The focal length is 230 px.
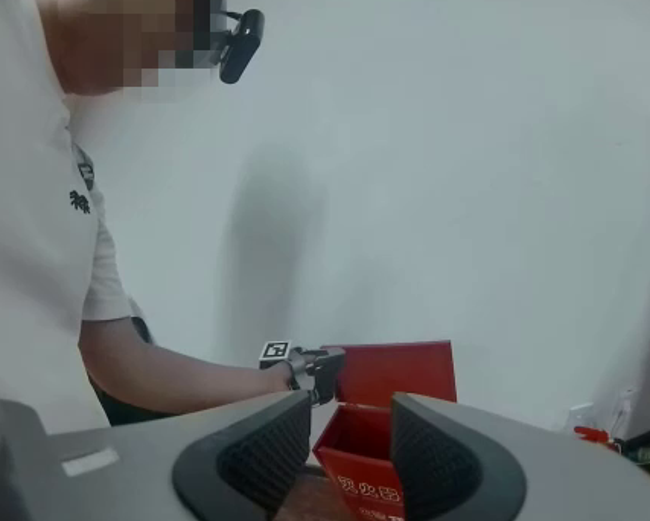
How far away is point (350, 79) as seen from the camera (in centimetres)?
54.1

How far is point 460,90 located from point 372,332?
2.168ft

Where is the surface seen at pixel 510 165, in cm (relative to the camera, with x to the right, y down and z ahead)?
(43.0, -24.2, 43.4)

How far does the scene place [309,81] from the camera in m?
0.578

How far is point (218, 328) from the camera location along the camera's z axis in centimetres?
71.6

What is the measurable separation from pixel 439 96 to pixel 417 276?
17.94 inches

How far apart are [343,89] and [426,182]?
0.335 m

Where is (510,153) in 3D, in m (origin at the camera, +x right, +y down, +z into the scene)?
(0.430, -0.273, 0.430)

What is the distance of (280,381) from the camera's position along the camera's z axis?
0.403m

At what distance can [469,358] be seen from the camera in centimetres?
48.4

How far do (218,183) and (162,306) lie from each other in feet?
1.719

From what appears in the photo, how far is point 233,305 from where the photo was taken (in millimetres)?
689

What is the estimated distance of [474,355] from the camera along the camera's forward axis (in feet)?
1.574

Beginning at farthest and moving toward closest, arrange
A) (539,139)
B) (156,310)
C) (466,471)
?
(156,310) > (539,139) > (466,471)

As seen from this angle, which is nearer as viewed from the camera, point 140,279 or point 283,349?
point 283,349

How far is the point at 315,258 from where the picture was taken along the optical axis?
0.601 m

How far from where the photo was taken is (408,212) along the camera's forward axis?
0.525 metres

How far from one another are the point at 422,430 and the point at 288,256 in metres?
0.575

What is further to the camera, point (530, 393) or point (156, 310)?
point (156, 310)

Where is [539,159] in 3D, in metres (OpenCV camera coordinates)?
(0.502, -0.265, 0.402)

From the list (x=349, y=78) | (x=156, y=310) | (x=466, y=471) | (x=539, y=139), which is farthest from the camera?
(x=156, y=310)

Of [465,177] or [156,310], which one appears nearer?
[465,177]
